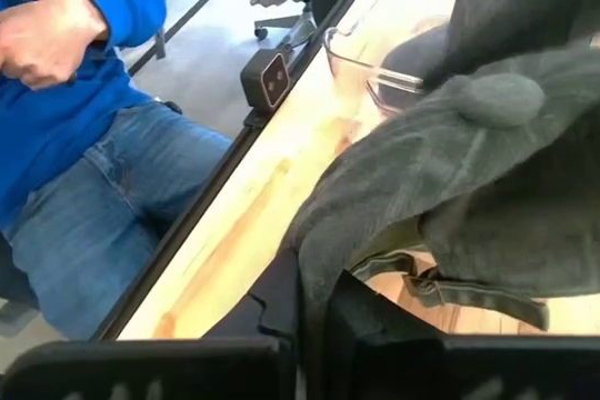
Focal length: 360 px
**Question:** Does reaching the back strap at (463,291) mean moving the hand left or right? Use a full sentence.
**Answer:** To grasp the back strap at (463,291), the jaws have to slide right.

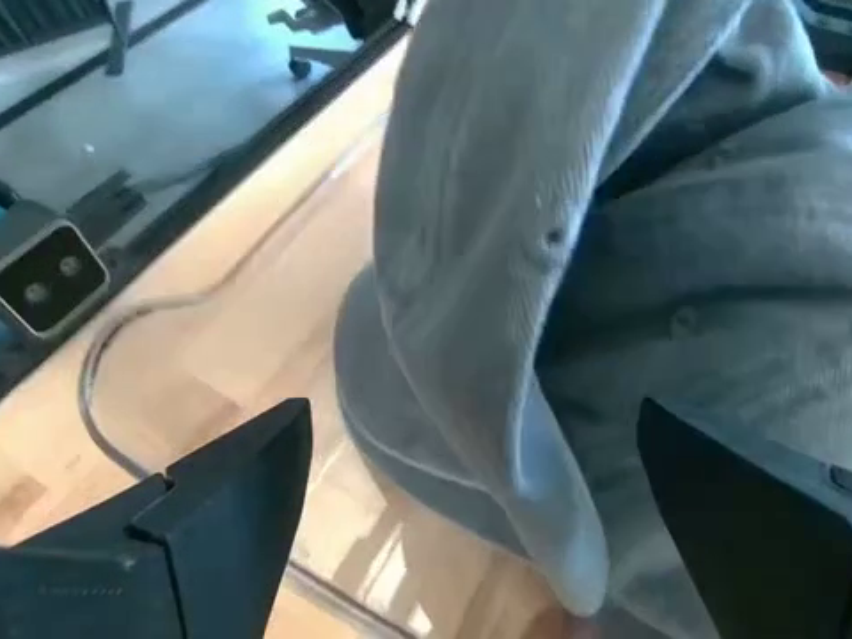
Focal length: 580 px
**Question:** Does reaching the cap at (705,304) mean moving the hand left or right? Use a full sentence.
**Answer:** To grasp the cap at (705,304), the jaws have to slide right.

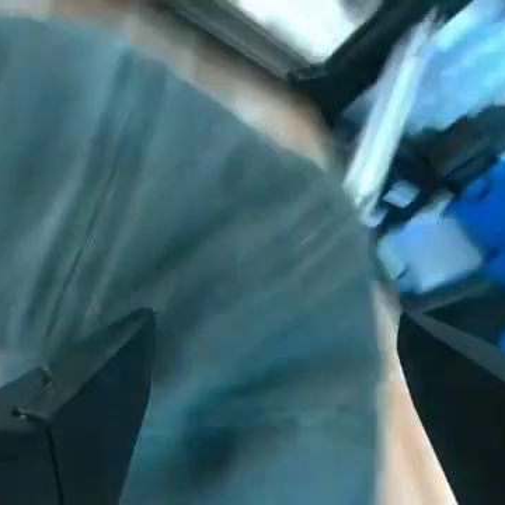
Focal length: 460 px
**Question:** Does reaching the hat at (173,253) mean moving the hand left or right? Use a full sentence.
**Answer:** To grasp the hat at (173,253), the jaws have to slide left.

